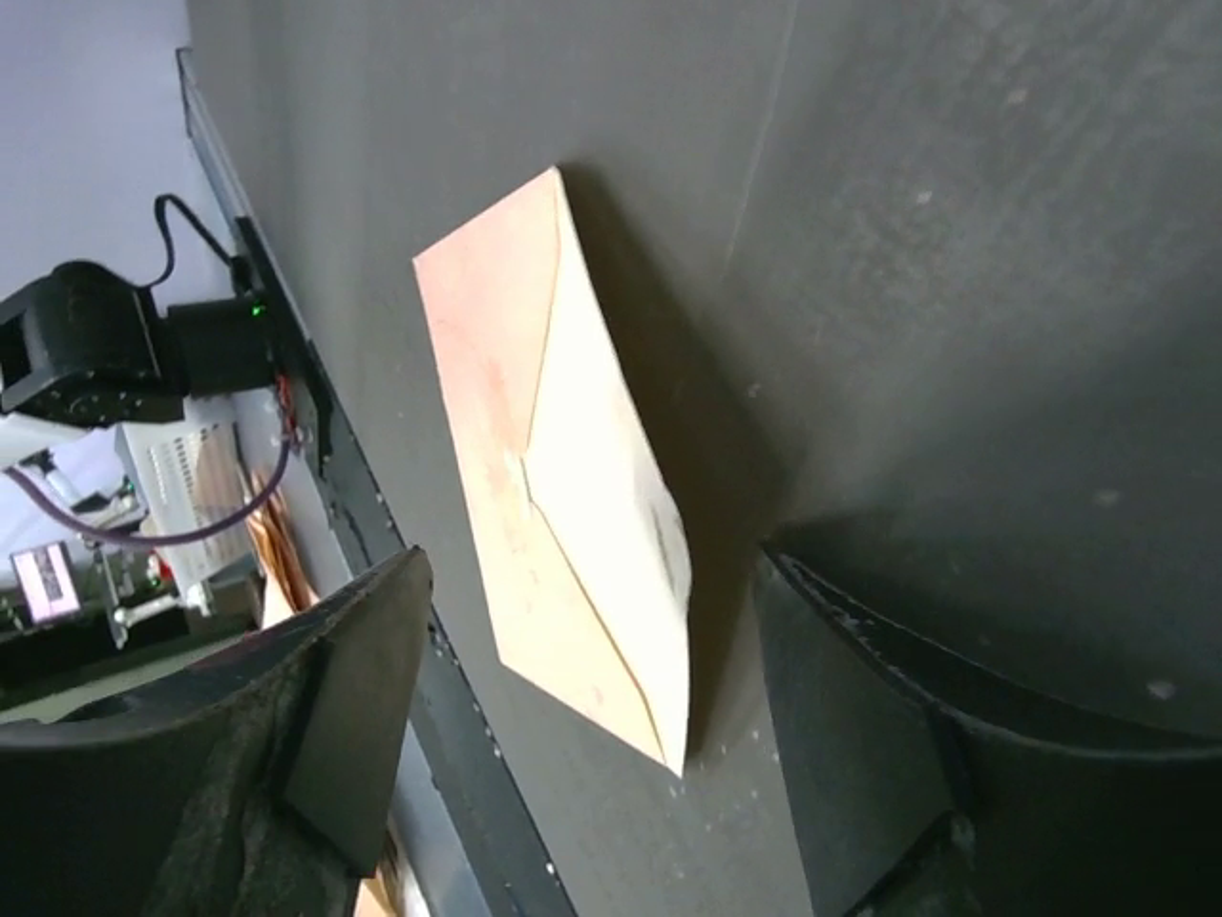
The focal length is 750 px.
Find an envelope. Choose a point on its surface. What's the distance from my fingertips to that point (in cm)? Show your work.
Where the fingertips would meet: pixel (591, 566), depth: about 14.9 cm
Envelope: pixel (569, 507), depth: about 21.9 cm
Ahead = object depth - fingertip depth = 21.9 - 14.9 = 7.0 cm
Right of the fingertips: about -0.8 cm
Down from the fingertips: about -0.8 cm
Total distance = sqrt(ahead^2 + right^2 + down^2) = sqrt(7.0^2 + (-0.8)^2 + (-0.8)^2) = 7.1 cm
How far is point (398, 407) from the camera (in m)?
0.341
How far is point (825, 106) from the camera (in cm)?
11.5
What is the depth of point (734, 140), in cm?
13.2
